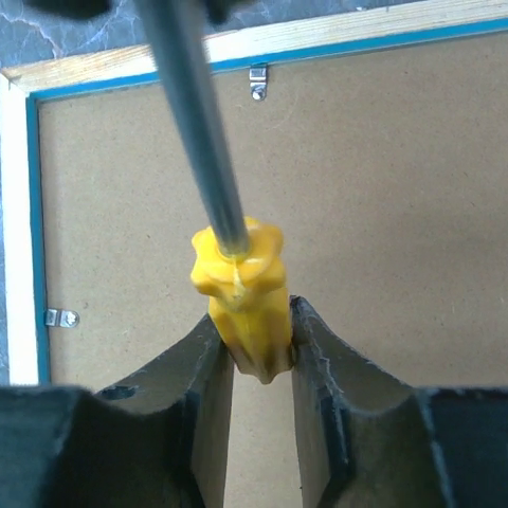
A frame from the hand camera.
Input: Does the small metal clip @ <58, 318> lie left or right of the jaws?
Output: left
Input: tcp to the small metal clip @ <58, 318> along the approach axis, how far
Output: about 1.4 in
Input: If I wanted my jaws lined up with the yellow-handled screwdriver, how far would I slide sideways?
Output: left: 0.1 in
